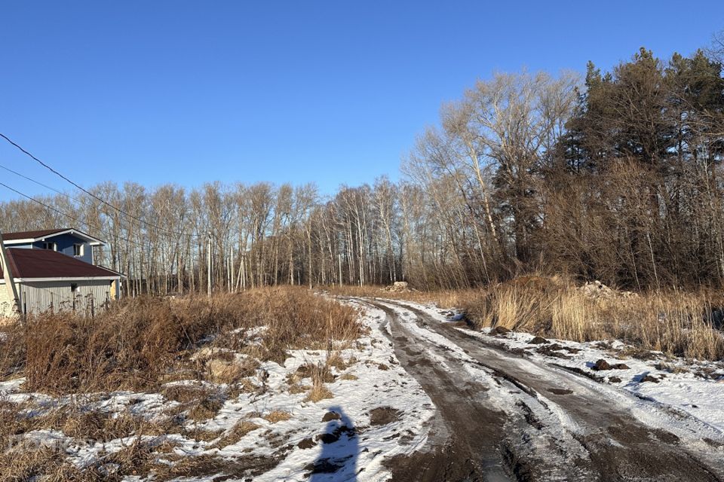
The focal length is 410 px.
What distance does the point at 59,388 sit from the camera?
6105 millimetres

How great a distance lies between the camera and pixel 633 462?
12.3ft

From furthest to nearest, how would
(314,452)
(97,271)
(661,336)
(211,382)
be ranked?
(97,271) → (661,336) → (211,382) → (314,452)

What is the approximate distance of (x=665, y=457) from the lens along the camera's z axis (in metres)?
3.80

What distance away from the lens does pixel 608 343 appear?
901 cm

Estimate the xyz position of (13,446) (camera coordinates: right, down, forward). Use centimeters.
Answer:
(-365, 215, 430)

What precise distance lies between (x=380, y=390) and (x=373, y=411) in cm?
107

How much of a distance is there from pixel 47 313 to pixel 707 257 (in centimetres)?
2191

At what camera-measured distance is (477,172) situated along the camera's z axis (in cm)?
2978

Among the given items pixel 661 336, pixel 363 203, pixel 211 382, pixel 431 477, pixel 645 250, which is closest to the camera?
pixel 431 477

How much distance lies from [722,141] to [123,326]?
2499cm

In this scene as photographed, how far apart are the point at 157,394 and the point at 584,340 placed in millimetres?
9139

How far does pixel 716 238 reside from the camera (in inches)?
623

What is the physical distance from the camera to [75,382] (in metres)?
6.42

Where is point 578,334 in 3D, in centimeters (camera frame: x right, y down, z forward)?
(528, 227, 1001)

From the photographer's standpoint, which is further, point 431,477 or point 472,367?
point 472,367

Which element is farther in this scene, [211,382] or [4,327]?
[4,327]

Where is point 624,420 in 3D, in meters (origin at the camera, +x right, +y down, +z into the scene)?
(3.05, 2.10, 4.79)

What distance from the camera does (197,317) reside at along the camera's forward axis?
10391 millimetres

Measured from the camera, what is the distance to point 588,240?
1973 cm

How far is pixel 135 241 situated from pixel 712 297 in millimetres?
59675

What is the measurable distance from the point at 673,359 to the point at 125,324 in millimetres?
10379
